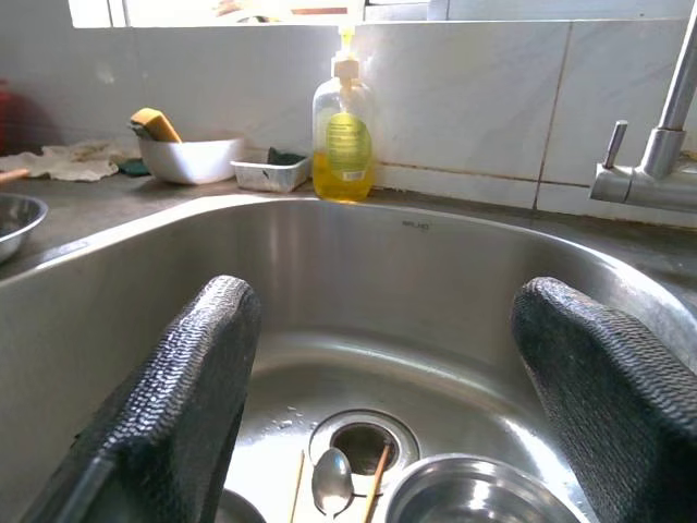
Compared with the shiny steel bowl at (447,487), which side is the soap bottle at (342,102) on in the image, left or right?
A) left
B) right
A)
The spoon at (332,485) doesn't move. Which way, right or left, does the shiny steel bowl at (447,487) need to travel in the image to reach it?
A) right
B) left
B)
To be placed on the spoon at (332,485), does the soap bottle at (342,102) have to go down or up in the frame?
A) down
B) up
A)
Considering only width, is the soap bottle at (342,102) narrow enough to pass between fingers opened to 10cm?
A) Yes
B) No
A)
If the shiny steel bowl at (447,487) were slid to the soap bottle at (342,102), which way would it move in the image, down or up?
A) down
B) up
B)
